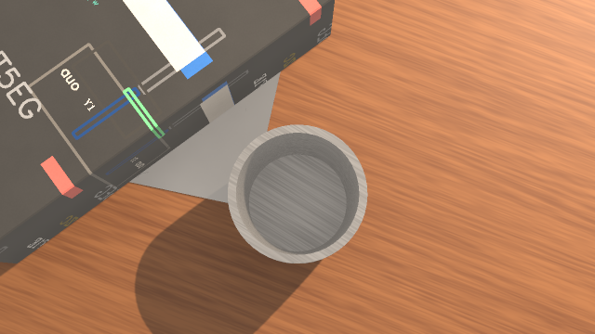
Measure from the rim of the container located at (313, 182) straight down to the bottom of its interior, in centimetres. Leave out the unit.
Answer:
4.7
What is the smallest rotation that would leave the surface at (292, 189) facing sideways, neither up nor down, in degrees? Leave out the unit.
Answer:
90
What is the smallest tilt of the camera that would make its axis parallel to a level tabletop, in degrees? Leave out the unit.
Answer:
81
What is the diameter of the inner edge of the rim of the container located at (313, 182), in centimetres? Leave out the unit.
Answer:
6.7
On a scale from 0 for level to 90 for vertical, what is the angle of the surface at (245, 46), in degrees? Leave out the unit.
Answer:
0
